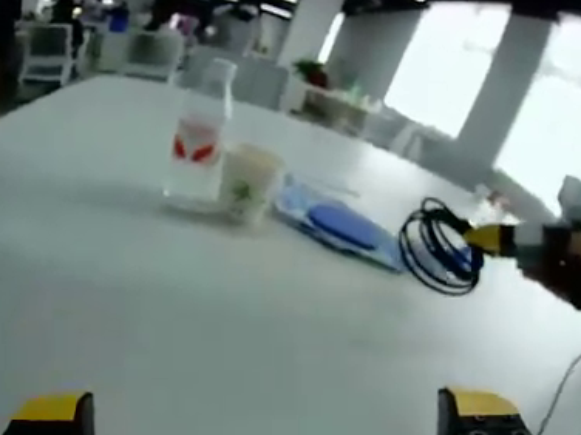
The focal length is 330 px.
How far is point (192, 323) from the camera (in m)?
0.251
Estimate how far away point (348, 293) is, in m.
0.348
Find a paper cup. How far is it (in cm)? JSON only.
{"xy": [252, 170], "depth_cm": 34.7}
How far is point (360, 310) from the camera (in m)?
0.331
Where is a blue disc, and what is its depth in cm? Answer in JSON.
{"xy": [336, 219], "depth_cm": 45.4}
